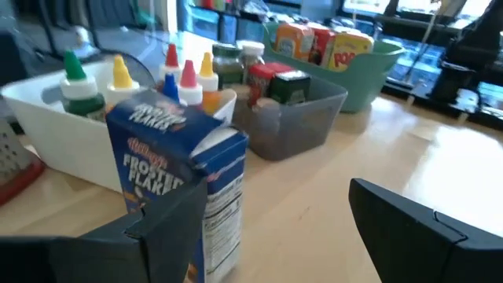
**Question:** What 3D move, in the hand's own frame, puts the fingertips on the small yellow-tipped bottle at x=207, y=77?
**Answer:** In the end effector's own frame, reaching the small yellow-tipped bottle at x=207, y=77 takes a move of 6.2 cm to the left, 2.9 cm up and 18.9 cm forward.

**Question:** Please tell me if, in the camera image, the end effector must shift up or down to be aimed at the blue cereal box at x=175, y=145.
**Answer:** It has to go up to point at the blue cereal box.

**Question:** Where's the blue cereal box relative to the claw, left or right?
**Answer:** Left for the blue cereal box.

